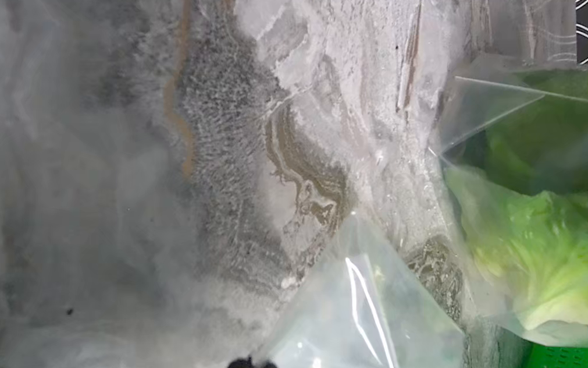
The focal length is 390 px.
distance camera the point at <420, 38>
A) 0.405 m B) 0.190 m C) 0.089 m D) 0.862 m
B)

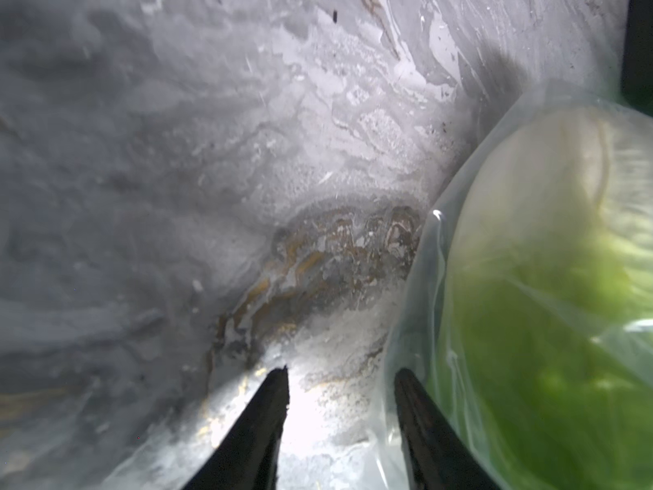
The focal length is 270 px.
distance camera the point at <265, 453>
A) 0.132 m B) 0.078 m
B)

